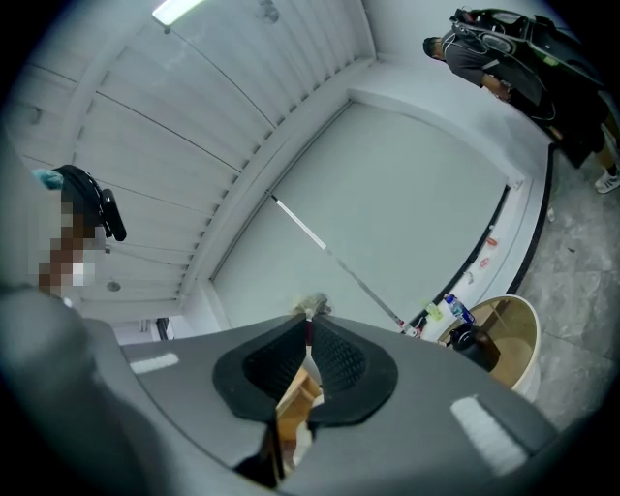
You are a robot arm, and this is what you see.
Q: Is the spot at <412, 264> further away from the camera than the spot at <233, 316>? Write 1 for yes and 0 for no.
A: 0
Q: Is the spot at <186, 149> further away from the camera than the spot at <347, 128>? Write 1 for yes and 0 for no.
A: 0
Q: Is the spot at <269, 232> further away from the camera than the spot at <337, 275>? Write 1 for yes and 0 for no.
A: 1
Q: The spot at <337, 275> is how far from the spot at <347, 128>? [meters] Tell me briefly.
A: The real-world distance between the spot at <347, 128> and the spot at <337, 275> is approximately 1.72 meters.
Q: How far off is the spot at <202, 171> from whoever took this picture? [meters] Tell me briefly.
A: From where the picture was taken, the spot at <202, 171> is about 1.39 meters away.
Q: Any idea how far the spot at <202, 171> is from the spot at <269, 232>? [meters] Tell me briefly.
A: Taking depth into account, the spot at <202, 171> and the spot at <269, 232> are 1.08 meters apart.
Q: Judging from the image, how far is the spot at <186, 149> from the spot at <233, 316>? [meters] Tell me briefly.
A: The Euclidean distance from the spot at <186, 149> to the spot at <233, 316> measures 2.17 meters.
